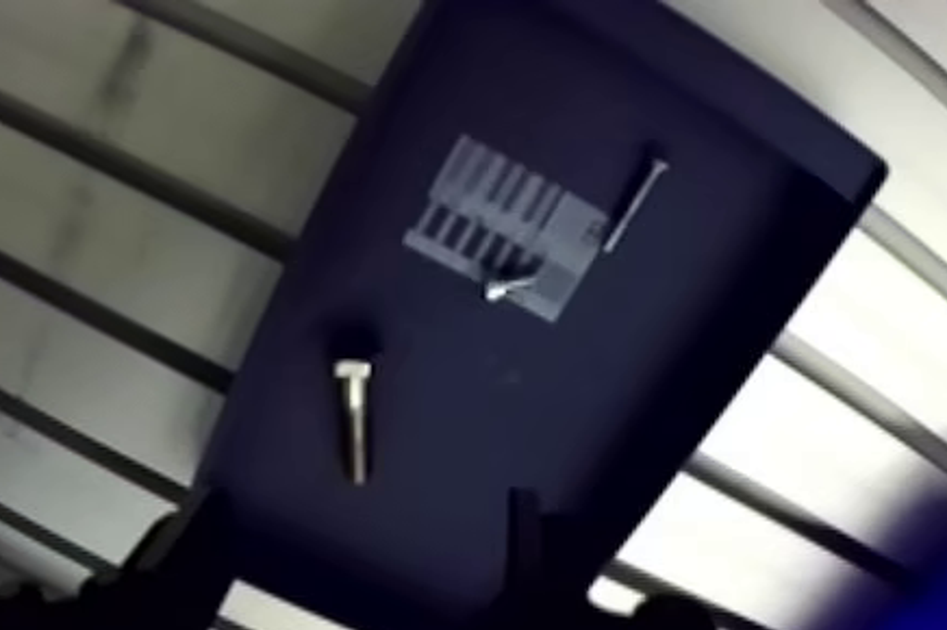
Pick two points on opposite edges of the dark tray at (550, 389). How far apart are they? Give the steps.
Actual size: about 12.7 cm
Opposite edges: (322, 201), (689, 451)
Size in the image = sqrt((689 - 322)^2 + (451 - 201)^2) = 444 px
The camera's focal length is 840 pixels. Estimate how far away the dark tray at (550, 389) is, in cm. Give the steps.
Distance = focal length * actual size / size in the image = 840 * 12.7 / 444 = 24.0 cm
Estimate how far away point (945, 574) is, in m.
0.294
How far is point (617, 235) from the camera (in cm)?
22.8
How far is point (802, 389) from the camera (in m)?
0.263
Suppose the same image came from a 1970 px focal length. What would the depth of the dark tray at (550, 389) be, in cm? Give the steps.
Distance = focal length * actual size / size in the image = 1970 * 12.7 / 444 = 56.3 cm
